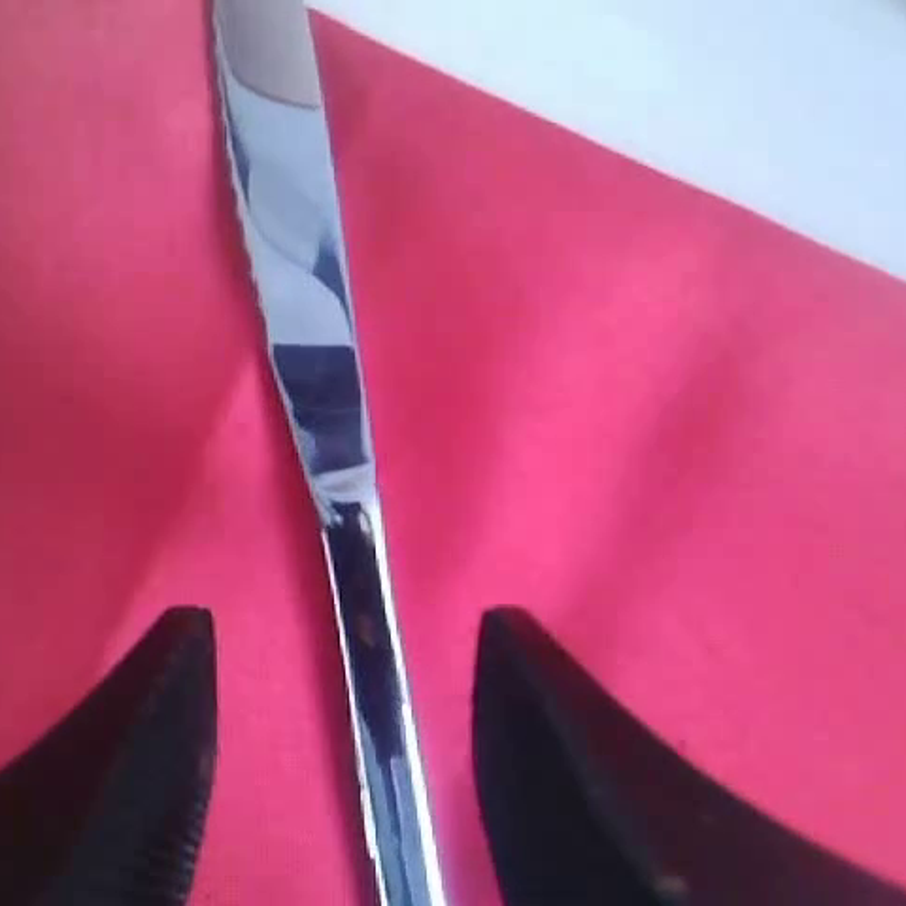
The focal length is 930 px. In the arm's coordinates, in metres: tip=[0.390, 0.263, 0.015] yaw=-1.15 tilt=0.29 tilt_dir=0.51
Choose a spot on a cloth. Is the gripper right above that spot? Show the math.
Cloth: pixel (661, 433)
Going straight down, the gripper lands at: (353, 612)
Error right in the picture ≈ 0.051 m
Error up in the picture ≈ 0.030 m
Picture right, in the arm's axes = (cos(yaw), sin(yaw)) = (cos(-1.15), sin(-1.15)) = (0.408, -0.913)
Picture up, in the arm's axes = (-sin(yaw), cos(yaw)) = (0.913, 0.408)
Move = error right · picture right + error up · picture up = 0.051 · (0.408, -0.913) + 0.030 · (0.913, 0.408) = (0.048, -0.034) m
Goal = tip + move = (0.390, 0.263) + (0.048, -0.034) = (0.438, 0.229) m
Length of the move = √(0.048² + (-0.034)²) = 0.059 m
Lined up (within 0.02 m)? 0.059 ≥ 0.02, so no
